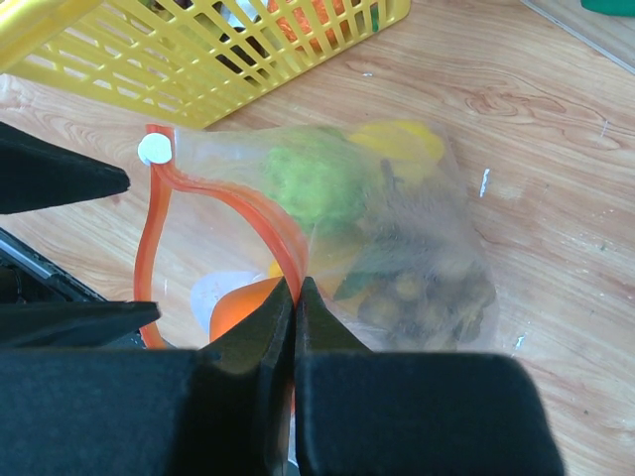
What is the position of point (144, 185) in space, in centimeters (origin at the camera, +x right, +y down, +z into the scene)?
(-20.4, -5.9, 46.0)

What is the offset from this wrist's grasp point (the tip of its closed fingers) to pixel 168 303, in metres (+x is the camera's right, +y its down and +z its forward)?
(-0.160, 0.058, 0.289)

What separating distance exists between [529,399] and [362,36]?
0.397 meters

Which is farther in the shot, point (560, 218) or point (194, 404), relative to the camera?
point (560, 218)

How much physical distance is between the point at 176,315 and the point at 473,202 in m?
0.335

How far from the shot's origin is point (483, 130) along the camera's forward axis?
1.147 ft

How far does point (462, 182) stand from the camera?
0.352 meters

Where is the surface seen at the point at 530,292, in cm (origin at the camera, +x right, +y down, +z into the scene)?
(18.6, 4.9, 33.0)

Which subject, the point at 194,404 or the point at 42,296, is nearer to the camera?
the point at 194,404

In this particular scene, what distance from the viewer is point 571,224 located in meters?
0.324

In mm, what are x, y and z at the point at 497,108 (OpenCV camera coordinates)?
(166, -115, 347)

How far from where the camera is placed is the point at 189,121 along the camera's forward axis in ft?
1.302

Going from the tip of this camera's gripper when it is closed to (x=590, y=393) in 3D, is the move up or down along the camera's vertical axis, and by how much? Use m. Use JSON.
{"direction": "down", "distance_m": 0.110}

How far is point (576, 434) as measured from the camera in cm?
31.4

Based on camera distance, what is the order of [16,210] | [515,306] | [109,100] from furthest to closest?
1. [515,306]
2. [109,100]
3. [16,210]

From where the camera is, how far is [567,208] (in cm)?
32.6

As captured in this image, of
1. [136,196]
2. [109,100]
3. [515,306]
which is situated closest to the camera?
[109,100]

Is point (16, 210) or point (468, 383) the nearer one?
point (468, 383)

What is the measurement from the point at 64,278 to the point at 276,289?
0.480 m

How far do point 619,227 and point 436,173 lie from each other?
156 mm

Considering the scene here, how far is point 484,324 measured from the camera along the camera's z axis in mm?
344

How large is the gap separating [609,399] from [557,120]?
235 mm

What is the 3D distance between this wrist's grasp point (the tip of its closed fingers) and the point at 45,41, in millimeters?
206

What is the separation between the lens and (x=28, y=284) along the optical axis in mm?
492

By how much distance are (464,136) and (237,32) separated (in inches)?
8.52

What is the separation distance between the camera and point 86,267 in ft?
1.568

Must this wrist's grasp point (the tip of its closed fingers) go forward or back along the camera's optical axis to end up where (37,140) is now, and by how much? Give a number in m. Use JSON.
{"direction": "forward", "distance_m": 0.025}
